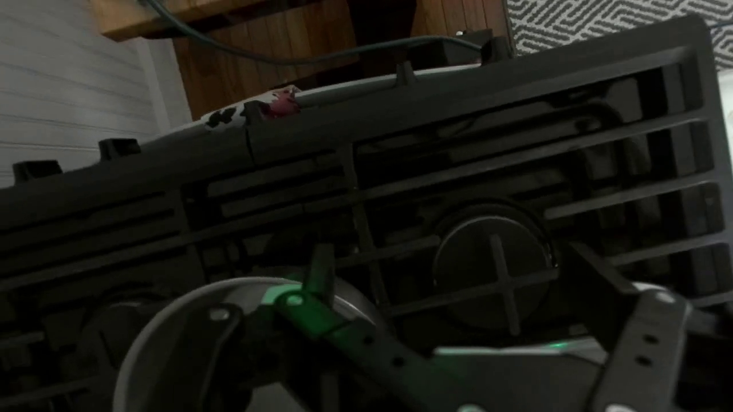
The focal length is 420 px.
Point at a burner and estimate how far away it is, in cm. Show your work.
Position in the image: (472, 236)
Edge pixels: (479, 328), (502, 202)
Apparent size = sqrt((502 - 479)^2 + (328 - 202)^2) = 128 px
Actual size: about 12.0 cm
Distance from the camera = focal length * actual size / apparent size = 420 * 12.0 / 128 = 39.4 cm
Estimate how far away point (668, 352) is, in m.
0.09
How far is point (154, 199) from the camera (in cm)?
36.4
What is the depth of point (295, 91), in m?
0.52
